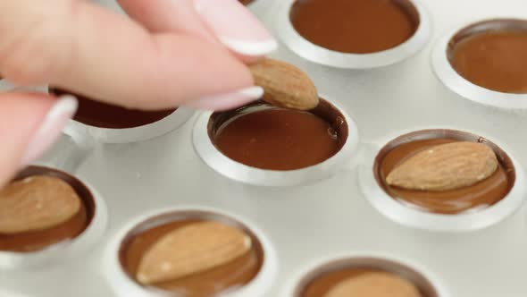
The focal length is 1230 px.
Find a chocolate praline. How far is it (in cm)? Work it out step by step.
Location: (448, 197)
Edge pixels: (375, 161), (511, 188)
Size in the image = sqrt((511 - 375)**2 + (188 - 161)**2) = 139 px
Actual size ~ 2.7 cm
Distance from the camera = focal length * actual size / size in the image = 1230 * 2.7 / 139 = 23.9 cm
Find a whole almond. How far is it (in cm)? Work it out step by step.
Location: (191, 251)
Edge pixels: (138, 269), (246, 234)
Size in the image = sqrt((246 - 138)**2 + (269 - 234)**2) = 114 px
Actual size ~ 2.1 cm
Distance from the camera = focal length * actual size / size in the image = 1230 * 2.1 / 114 = 22.7 cm
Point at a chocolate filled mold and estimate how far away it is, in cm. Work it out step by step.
Location: (275, 142)
Edge pixels: (195, 144), (357, 142)
Size in the image = sqrt((357 - 195)**2 + (144 - 142)**2) = 162 px
Actual size ~ 3.4 cm
Distance from the camera = focal length * actual size / size in the image = 1230 * 3.4 / 162 = 25.8 cm
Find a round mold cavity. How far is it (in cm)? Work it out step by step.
Location: (277, 174)
Edge pixels: (200, 156), (355, 148)
Size in the image = sqrt((355 - 200)**2 + (156 - 148)**2) = 155 px
Actual size ~ 3.1 cm
Distance from the camera = focal length * actual size / size in the image = 1230 * 3.1 / 155 = 24.6 cm
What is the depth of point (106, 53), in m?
0.218
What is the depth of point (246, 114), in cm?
26.2
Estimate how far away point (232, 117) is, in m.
0.261
